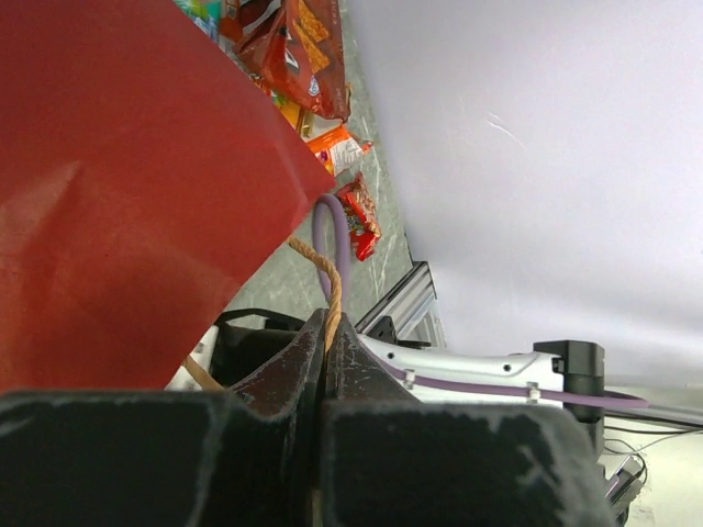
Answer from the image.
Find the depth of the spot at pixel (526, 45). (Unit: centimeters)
64.5 centimeters from the camera.

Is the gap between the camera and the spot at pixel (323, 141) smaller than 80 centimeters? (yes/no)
yes

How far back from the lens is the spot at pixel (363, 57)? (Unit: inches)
Close to 30.3 inches.

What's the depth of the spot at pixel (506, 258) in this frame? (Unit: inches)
The camera is 32.2 inches from the spot at pixel (506, 258).

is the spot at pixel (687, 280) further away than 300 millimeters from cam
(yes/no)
yes

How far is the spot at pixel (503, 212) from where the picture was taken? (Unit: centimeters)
Somewhere near 78.0 centimeters.

